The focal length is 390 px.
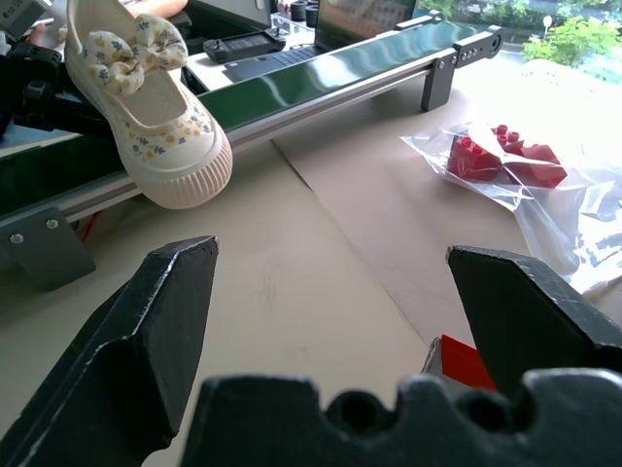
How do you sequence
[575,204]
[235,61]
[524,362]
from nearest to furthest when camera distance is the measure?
[524,362]
[575,204]
[235,61]

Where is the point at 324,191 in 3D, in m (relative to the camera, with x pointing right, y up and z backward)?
(0.017, 0.041, -0.374)

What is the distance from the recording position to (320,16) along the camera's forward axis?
29.29 inches

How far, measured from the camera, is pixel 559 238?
0.984ft

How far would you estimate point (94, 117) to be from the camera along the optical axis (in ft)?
0.98

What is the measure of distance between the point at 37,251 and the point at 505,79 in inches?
23.00

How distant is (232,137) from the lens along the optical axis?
34.0cm

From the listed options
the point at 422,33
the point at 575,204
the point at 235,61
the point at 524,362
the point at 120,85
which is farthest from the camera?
the point at 235,61

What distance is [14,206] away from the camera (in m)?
0.26

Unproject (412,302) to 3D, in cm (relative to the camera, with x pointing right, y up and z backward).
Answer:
(7.7, -5.0, -27.7)

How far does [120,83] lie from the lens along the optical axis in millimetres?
247

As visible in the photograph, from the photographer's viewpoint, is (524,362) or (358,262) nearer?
(524,362)

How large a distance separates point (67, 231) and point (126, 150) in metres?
0.07

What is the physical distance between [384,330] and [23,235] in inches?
10.08

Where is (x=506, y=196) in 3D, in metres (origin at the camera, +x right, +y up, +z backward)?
(0.164, 0.030, -0.312)

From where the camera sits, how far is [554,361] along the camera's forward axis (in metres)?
0.06

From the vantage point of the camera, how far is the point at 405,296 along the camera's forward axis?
0.28 m

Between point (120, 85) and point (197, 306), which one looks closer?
point (197, 306)

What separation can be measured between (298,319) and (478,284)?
192mm

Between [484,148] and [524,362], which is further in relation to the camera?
[484,148]

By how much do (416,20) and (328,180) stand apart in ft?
1.02

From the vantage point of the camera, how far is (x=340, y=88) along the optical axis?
15.73 inches

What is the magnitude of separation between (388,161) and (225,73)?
1.385 feet
